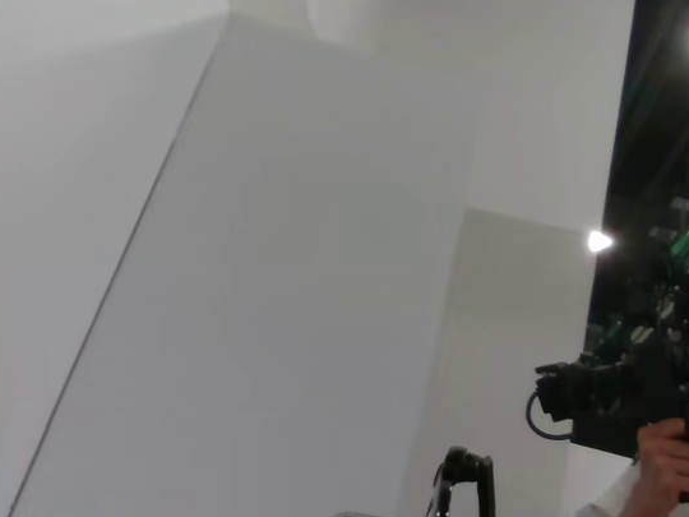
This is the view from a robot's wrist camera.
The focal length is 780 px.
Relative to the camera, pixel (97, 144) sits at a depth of 81.2 centimetres.
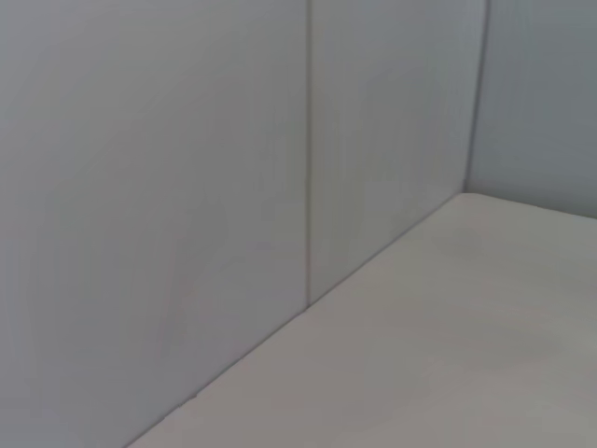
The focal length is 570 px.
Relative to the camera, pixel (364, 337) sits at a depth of 47.4 centimetres.
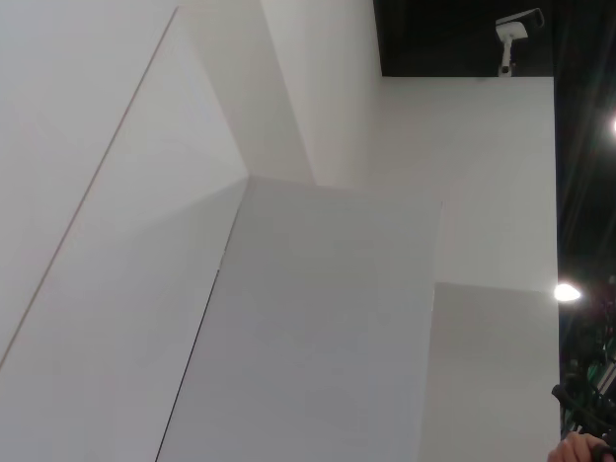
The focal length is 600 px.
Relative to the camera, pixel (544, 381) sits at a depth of 176.7 centimetres.
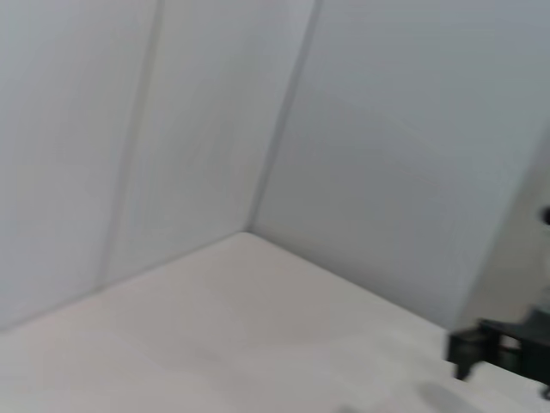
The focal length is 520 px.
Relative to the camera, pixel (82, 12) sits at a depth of 43.8 centimetres.
